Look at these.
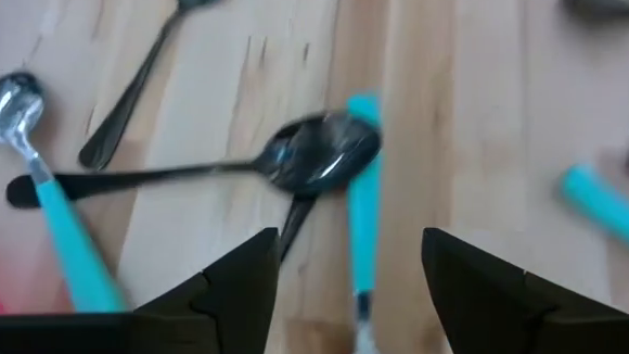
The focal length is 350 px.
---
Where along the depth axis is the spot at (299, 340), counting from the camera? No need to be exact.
Maybe 7 inches.
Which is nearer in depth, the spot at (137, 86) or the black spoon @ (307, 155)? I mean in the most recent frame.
The black spoon @ (307, 155) is closest.
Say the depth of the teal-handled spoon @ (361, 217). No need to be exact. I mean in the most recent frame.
Approximately 7 inches.
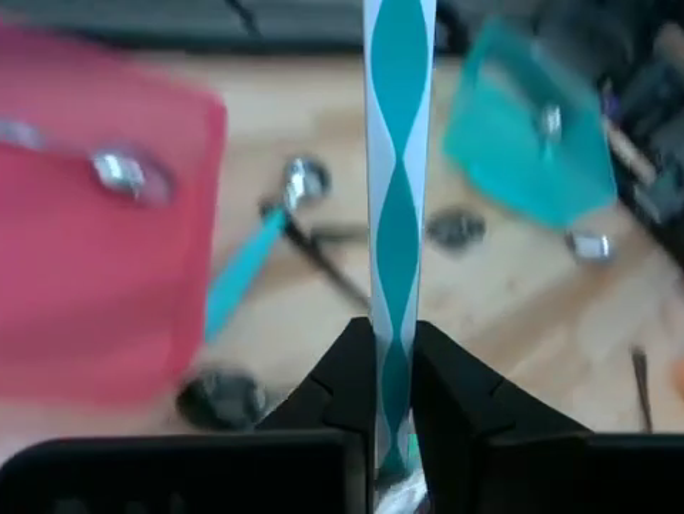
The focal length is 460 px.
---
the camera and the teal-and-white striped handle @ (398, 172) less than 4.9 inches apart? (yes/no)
yes
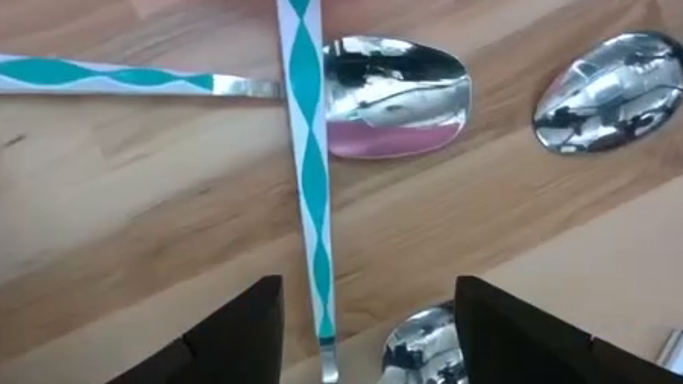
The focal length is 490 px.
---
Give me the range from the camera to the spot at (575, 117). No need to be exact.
7 inches from the camera.
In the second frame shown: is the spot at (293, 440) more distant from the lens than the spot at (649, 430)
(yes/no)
no
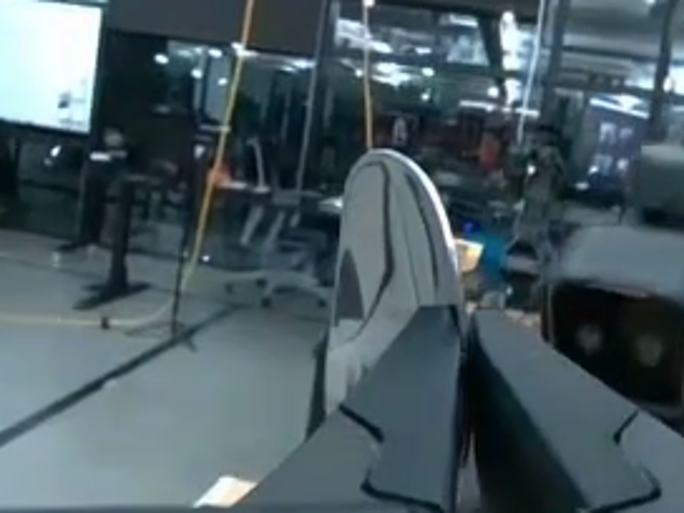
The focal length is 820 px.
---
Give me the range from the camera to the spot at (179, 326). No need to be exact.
Close to 167 inches.
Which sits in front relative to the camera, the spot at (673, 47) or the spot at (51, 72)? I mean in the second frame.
The spot at (51, 72), I think.
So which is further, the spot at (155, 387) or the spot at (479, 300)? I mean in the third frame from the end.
Probably the spot at (479, 300).
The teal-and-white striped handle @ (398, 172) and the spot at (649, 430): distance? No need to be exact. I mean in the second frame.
Somewhere around 17 inches.
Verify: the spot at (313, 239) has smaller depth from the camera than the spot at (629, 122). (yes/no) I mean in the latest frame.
no
